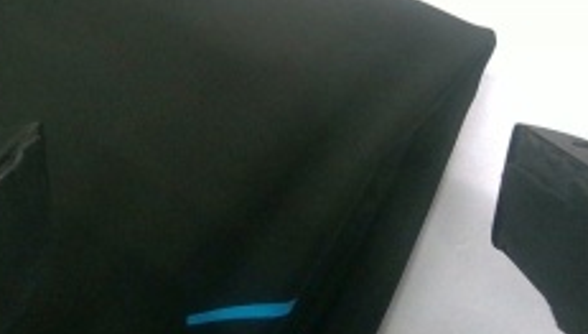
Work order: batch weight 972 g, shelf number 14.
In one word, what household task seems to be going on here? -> Folding
Which sits in front relative to the camera, the spot at (301, 299) or the garment at pixel (62, 47)? -> The spot at (301, 299) sits closer.
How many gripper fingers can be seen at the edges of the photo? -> Two
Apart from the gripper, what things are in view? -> Dark cloth with a blue strip, white surface
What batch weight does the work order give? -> 972 g
